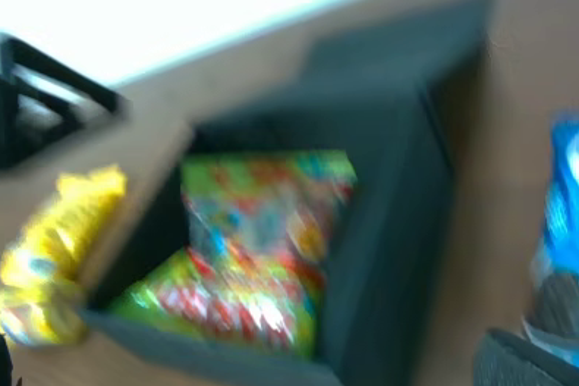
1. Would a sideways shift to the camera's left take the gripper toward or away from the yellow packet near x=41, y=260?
Toward.
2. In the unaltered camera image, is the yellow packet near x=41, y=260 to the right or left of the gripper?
Left.
